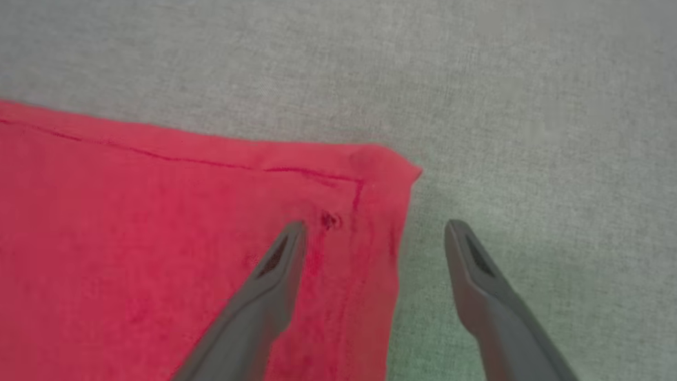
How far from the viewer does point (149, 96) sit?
162 millimetres

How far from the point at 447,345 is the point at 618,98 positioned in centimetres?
15.5

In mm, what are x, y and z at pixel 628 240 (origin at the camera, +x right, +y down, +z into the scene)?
(132, 23, 143)

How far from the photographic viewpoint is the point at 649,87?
0.17 meters

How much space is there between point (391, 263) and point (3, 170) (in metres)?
0.17

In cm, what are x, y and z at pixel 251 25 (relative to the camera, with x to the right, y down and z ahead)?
(-4.5, -8.5, 17.4)

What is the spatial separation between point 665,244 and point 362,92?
0.521 ft

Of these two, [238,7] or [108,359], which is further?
[238,7]

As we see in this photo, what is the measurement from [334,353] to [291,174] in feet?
0.23

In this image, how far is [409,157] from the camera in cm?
15.3

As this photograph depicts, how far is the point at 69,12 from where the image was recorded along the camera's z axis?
177 millimetres

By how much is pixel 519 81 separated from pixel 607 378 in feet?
0.45

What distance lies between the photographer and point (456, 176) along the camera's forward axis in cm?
15.1

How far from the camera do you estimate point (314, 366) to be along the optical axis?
12.3 centimetres

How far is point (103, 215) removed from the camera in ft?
0.47

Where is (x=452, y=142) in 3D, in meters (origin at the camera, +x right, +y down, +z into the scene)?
(0.054, -0.023, 0.155)

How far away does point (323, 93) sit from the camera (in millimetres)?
162

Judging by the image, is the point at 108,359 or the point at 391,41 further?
the point at 391,41

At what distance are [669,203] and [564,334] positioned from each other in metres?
0.09

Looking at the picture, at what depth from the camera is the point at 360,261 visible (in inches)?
5.18
